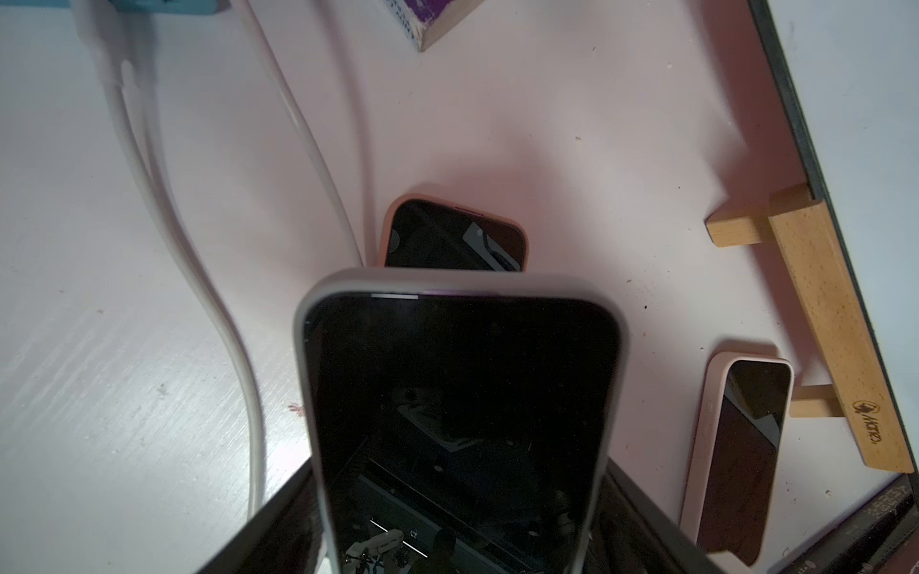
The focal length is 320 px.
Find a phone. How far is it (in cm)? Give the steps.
Pixel: (435, 234)
Edge pixels: (384, 229), (525, 236)
Size in pixels = √((525 − 384)² + (236 − 229)²) = 141 px
True size ≈ 7.1 cm
Distance from the camera = focal length × true size ÷ size in pixels = 320 × 7.1 ÷ 141 = 16.1 cm
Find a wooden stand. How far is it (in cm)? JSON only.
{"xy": [796, 222], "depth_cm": 16.4}
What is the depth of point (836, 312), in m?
0.176
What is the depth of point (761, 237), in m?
0.198
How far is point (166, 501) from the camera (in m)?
0.139
